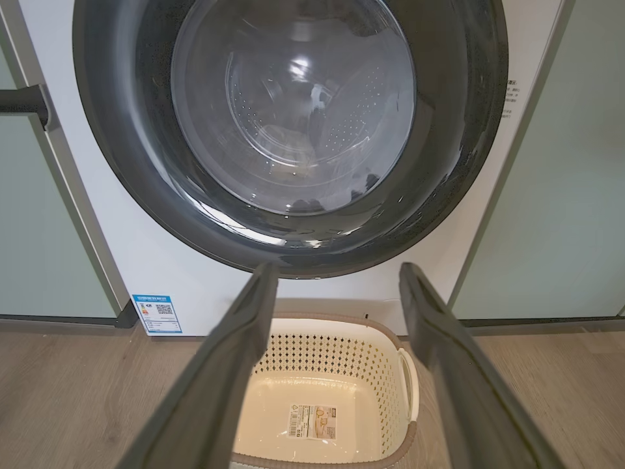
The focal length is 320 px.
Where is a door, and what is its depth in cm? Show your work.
Pixel: (459, 130)
Edge pixels: (96, 139), (493, 139)
Apparent span = 493 - 96 = 397 px
Real span ≈ 47.1 cm
Depth = focal length * real span / apparent span = 320 * 47.1 / 397 = 38.0 cm
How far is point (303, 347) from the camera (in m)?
0.593
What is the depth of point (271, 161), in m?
0.463
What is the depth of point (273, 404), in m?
0.571
